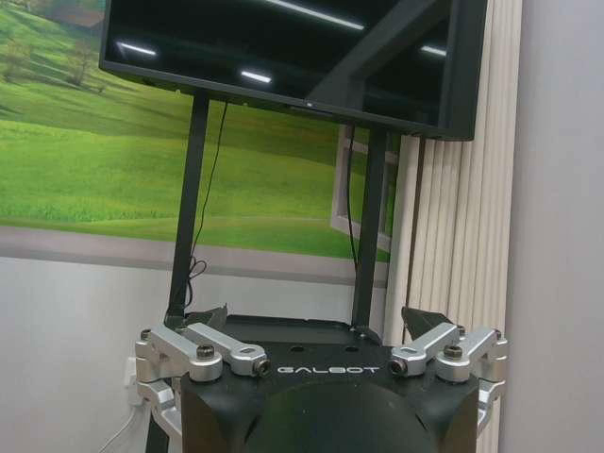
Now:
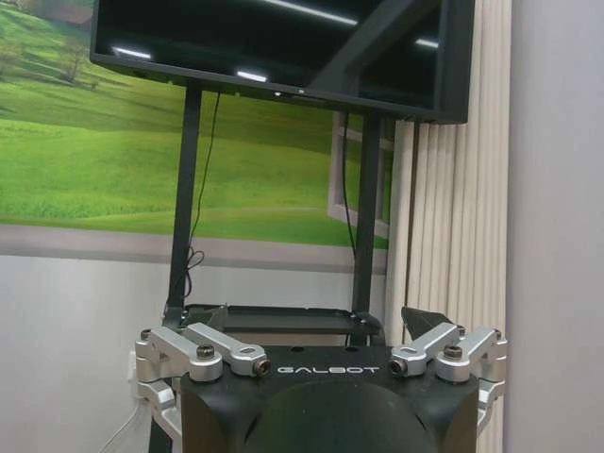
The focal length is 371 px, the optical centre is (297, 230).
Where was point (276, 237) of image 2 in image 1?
[279, 247]
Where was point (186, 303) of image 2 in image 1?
[186, 311]
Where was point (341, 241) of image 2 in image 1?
[343, 253]
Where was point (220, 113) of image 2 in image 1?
[227, 122]
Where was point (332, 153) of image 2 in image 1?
[337, 164]
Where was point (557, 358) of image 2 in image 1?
[555, 378]
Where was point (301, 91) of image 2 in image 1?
[309, 104]
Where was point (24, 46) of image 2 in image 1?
[31, 48]
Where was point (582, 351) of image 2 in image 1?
[581, 373]
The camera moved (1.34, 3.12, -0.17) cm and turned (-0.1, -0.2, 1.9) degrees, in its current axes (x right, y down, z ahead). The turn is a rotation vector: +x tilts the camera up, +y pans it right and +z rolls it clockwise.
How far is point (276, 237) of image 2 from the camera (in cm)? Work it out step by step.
Match in image 1: (279, 247)
Lens distortion: small
With the camera's turn undone = (279, 247) rotated by (0.1, 0.2, -1.9) degrees = (281, 247)
Parallax in y = 247 - 237 = 10 px
Pixels from centre = 247 - 230 = 17 px
Depth = (focal length * move down - pixels from centre * move ahead) / parallax = (371 * 3.12 - 17 * (-0.17)) / 10 = (1157.52 - (-2.89)) / 10 = 1160.41 / 10 = 116.0 cm
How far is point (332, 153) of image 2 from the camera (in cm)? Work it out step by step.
Match in image 1: (337, 164)
Lens distortion: small
With the camera's turn undone = (337, 164) rotated by (0.1, 0.2, -1.9) degrees = (336, 162)
Parallax in y = 162 - 153 = 9 px, too small to triangulate
Estimated depth: about 119.5 cm
